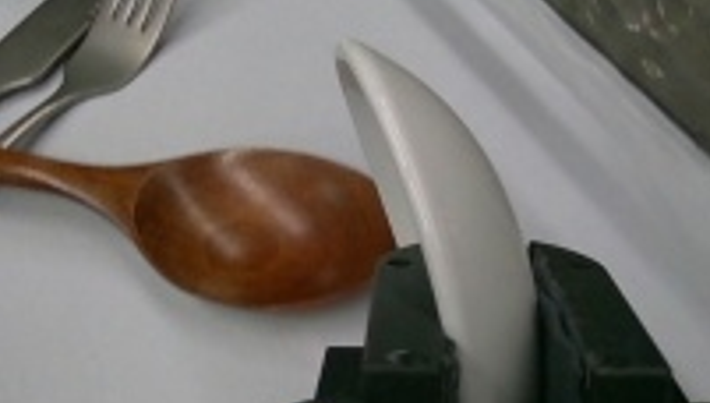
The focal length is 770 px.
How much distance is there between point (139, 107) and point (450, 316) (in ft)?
0.51

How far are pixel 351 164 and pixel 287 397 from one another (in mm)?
62

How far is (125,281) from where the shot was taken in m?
0.19

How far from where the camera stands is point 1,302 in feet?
0.62

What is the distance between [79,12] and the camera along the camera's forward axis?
0.24 meters

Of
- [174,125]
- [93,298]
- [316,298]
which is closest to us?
[316,298]

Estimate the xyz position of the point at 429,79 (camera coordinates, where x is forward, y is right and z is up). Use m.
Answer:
(0.209, 0.020, 0.033)

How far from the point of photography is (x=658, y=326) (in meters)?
0.16

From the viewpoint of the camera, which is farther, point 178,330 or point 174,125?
point 174,125

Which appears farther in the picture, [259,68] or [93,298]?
[259,68]

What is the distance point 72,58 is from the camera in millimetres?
229

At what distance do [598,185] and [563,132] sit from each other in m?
0.02

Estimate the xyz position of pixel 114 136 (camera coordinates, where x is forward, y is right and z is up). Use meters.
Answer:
(0.213, -0.064, 0.017)

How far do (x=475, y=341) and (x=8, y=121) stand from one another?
17.9 cm

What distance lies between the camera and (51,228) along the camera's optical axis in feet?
0.65

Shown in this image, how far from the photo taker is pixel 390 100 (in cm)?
10.7

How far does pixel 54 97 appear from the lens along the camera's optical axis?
0.22 meters

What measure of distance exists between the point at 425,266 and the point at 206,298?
0.286 feet

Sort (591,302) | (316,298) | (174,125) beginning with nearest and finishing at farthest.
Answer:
(591,302) → (316,298) → (174,125)

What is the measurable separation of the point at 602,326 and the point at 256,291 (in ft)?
0.33

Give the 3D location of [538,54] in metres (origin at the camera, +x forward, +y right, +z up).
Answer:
(0.209, 0.050, 0.040)

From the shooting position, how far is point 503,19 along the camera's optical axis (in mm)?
217

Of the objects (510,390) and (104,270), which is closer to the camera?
(510,390)
